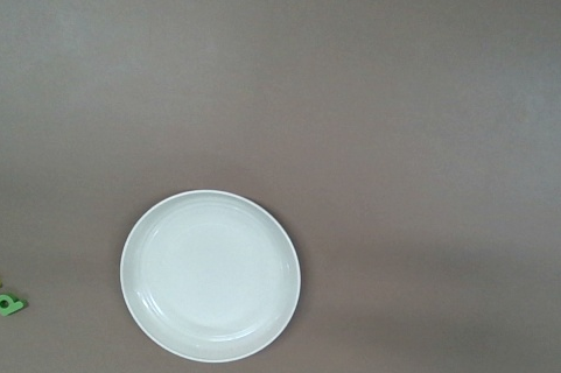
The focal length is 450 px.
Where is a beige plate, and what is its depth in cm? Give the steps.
Position in the image: (209, 276)
Edge pixels: (120, 276), (301, 276)
Size in pixels = 301 - 120 = 181 px
Real size ≈ 20.0 cm
Distance = focal length × real size / size in pixels = 450 × 20.0 / 181 = 49.7 cm
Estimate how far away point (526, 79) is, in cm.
45.9
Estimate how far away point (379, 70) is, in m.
0.462
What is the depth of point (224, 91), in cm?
47.2
